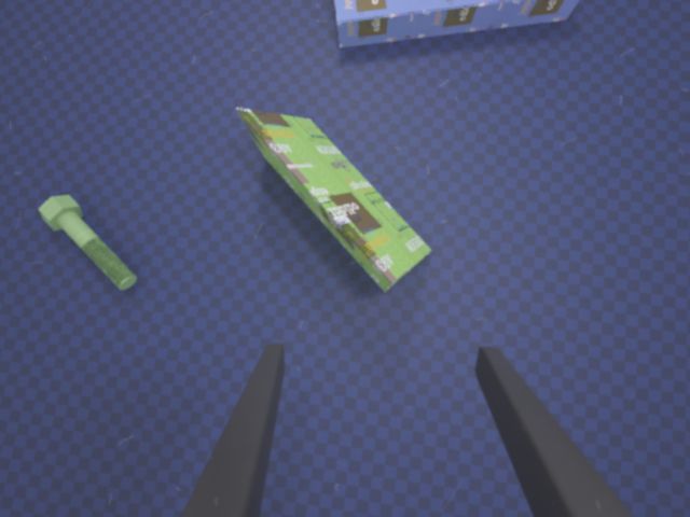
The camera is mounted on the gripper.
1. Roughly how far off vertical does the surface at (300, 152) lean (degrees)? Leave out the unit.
31
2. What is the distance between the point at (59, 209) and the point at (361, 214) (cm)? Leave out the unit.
24.5
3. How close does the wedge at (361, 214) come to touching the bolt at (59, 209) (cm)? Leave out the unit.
14.4
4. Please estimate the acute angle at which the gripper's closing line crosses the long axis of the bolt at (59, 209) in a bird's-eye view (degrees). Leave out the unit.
43
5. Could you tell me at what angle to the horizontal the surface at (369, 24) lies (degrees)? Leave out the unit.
88
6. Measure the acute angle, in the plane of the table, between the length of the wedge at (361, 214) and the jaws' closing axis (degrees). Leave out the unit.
48
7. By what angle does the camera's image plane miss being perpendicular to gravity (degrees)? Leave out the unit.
9
